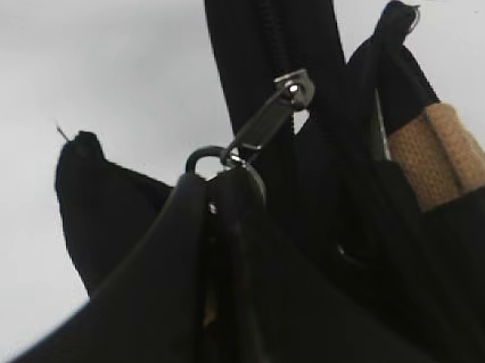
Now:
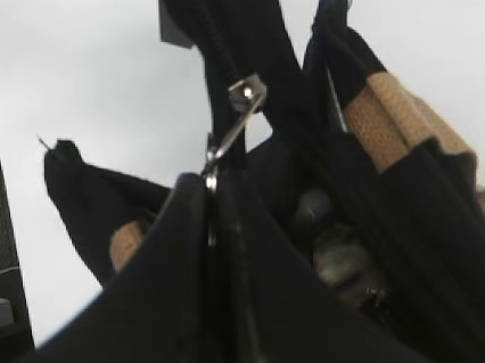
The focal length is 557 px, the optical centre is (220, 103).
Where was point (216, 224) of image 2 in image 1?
on the gripper
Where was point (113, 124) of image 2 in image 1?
[82, 116]
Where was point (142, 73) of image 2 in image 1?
[116, 62]
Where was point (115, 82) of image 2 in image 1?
[86, 70]
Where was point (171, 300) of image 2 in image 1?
on the gripper
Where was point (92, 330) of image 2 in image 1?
on the gripper
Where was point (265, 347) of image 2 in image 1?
on the gripper
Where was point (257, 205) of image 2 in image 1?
on the gripper
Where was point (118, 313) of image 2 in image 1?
on the gripper
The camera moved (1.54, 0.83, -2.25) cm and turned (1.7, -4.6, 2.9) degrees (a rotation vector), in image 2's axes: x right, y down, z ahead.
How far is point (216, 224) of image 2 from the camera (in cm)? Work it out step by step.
Match in image 1: it moves with the camera, so can't triangulate
Depth ≈ 10.7 cm
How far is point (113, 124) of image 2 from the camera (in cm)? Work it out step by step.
Match in image 1: (82, 116)
Lens distortion: small
Corrected for the turn = (82, 116) rotated by (-1.7, 4.6, -2.9) degrees = (130, 138)
Disparity in x = 130 − 113 = 17 px
Pixels from centre = 130 − 220 = -90 px
Depth = (focal length × move right − pixels from centre × move ahead) ÷ disparity = (557 × 1.54 − (-90) × (-2.25)) ÷ 17 = (857.78 − 202.5) ÷ 17 = 655.28 ÷ 17 = 38.5 cm
